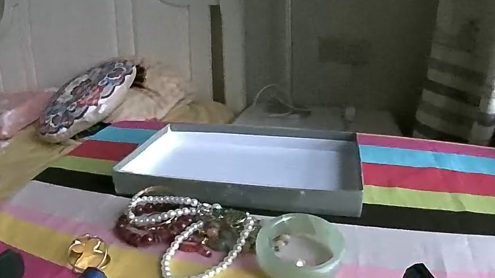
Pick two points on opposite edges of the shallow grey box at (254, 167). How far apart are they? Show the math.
Actual size ≈ 31.8 cm
Edge pixels: (121, 160), (361, 174)
Apparent size = √((361 − 121)² + (174 − 160)²) = 240 px
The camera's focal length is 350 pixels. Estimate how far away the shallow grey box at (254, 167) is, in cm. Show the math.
Depth = focal length × actual size ÷ apparent size = 350 × 31.8 ÷ 240 = 46.4 cm
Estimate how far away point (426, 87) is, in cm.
87.0
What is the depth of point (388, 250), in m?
0.308
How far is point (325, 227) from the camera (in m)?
0.319
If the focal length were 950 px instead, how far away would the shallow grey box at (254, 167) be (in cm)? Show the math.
Depth = focal length × actual size ÷ apparent size = 950 × 31.8 ÷ 240 = 125.9 cm
